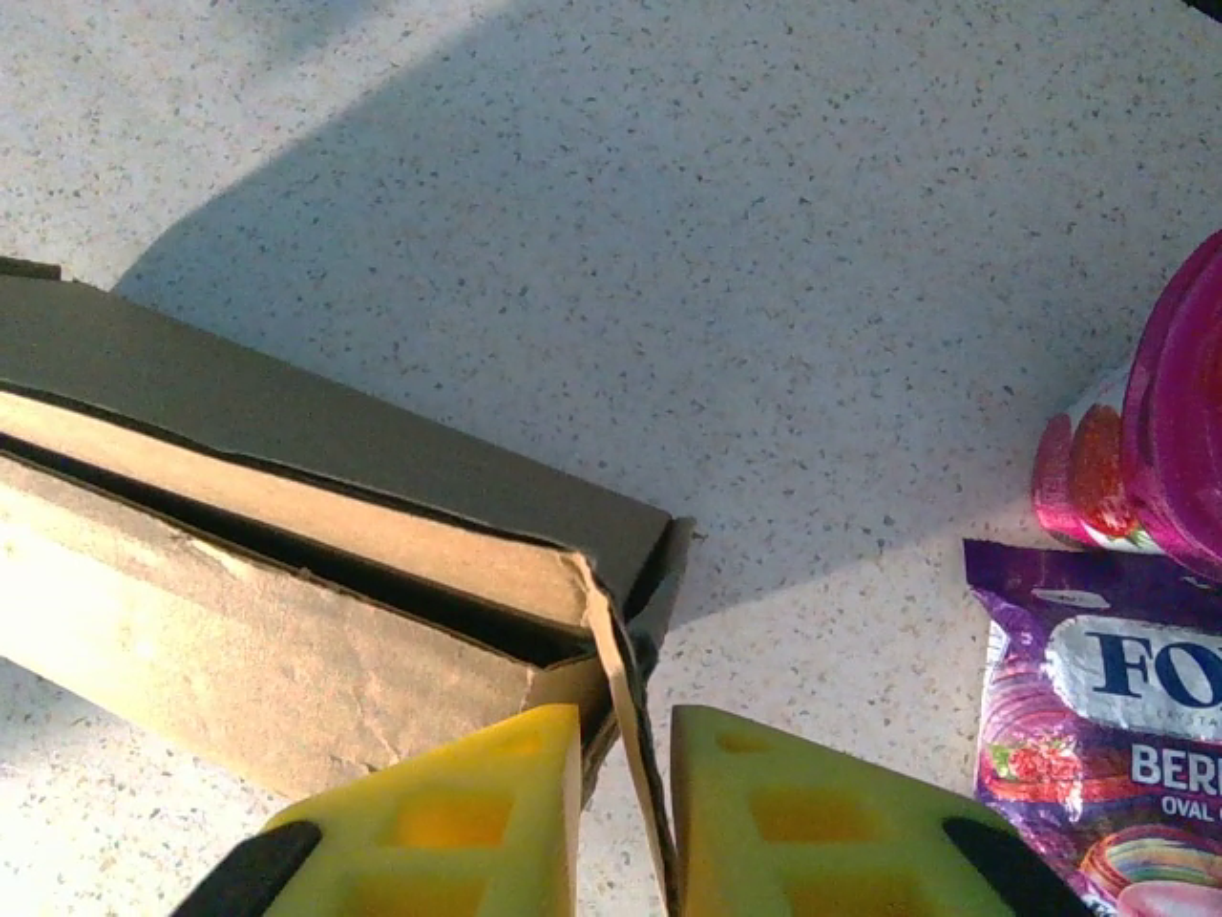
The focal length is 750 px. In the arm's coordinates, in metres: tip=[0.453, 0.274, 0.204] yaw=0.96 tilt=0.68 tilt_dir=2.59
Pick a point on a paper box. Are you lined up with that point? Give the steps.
Paper box: pixel (289, 574)
Going straight down, the gripper lands at: (647, 670)
Gap right in the picture ≈ -0.049 m
Gap up in the picture ≈ 0.022 m
Picture right, in the arm's axes = (cos(yaw), sin(yaw)) = (cos(0.96), sin(0.96)) = (0.574, 0.819)
Picture up, in the arm's axes = (-sin(yaw), cos(yaw)) = (-0.819, 0.574)
Move = gap right × picture right + gap up × picture up = -0.049 × (0.574, 0.819) + 0.022 × (-0.819, 0.574) = (-0.046, -0.028) m
New position = tip + move = (0.453, 0.274) + (-0.046, -0.028) = (0.407, 0.246) m
Length of the move = √((-0.046)² + (-0.028)²) = 0.054 m
Lined up (within 0.02 m)? 0.054 ≥ 0.02, so no
